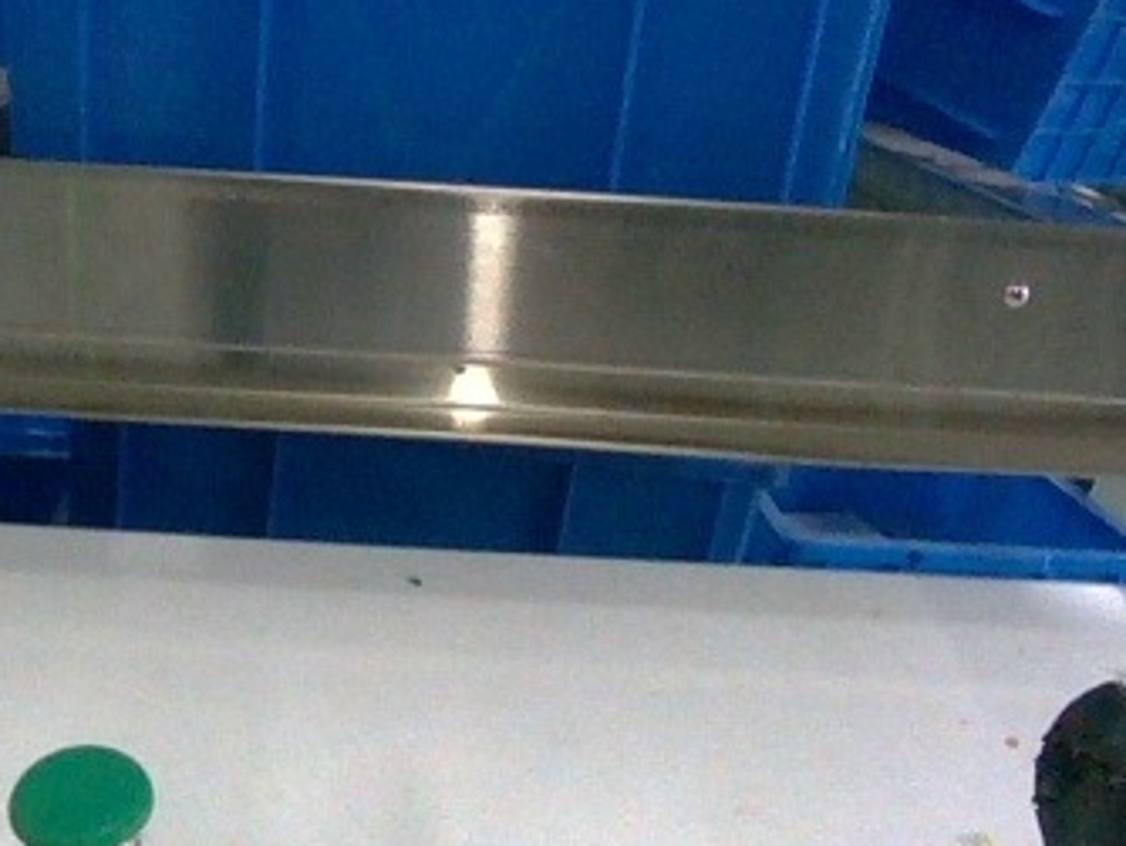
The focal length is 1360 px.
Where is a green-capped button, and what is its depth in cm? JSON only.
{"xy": [82, 803], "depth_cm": 35.6}
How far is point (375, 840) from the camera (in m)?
0.451
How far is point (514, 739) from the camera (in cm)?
50.0
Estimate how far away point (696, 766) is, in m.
0.494
